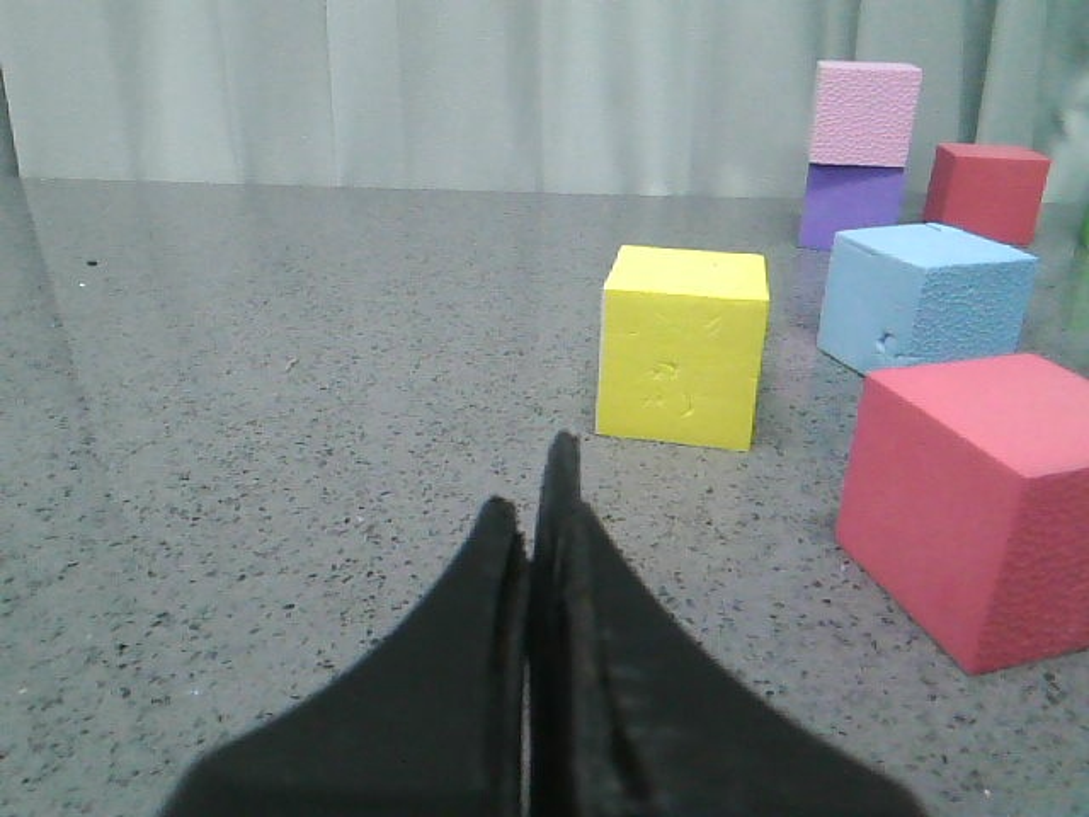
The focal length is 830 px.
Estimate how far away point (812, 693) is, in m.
0.210
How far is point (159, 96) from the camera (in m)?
0.733
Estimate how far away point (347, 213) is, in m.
0.664
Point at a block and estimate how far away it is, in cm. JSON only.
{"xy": [683, 310], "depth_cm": 30.3}
